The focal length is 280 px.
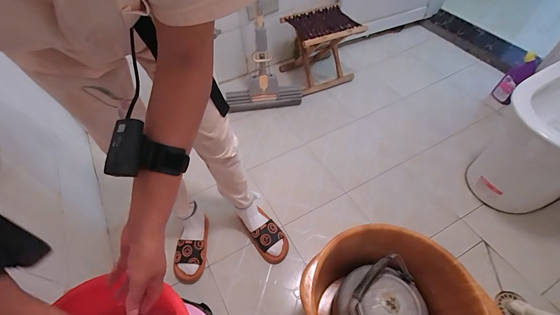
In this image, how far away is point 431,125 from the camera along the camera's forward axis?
1.30 meters

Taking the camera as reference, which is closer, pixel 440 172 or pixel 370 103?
pixel 440 172

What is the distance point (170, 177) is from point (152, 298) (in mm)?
177

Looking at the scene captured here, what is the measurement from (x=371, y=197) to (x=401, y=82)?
63.3cm

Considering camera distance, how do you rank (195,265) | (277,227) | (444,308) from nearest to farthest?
(444,308), (195,265), (277,227)

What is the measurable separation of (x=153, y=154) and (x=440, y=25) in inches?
62.87

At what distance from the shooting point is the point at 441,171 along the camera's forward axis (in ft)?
3.88

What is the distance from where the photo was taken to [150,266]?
0.34 meters

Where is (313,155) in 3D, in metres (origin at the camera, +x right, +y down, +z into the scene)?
(0.145, -0.009, 1.243)

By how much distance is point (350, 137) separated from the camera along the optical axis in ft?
4.26

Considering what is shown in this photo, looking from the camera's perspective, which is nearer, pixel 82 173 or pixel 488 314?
pixel 488 314

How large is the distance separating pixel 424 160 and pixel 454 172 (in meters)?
0.12

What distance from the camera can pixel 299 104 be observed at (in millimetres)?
1387

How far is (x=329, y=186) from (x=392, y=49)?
0.85m

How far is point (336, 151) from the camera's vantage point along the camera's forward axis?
1.25m

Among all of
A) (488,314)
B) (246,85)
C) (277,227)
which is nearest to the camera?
(488,314)

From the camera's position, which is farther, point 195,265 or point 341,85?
point 341,85

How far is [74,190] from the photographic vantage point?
0.89m

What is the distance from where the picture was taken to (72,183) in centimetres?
89.9

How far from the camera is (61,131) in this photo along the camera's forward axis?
94.5 cm

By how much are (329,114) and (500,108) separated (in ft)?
2.13

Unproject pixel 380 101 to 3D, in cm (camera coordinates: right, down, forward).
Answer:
(49.1, -27.5, 141.1)

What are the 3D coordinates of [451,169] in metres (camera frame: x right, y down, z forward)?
(0.688, 0.048, 1.167)
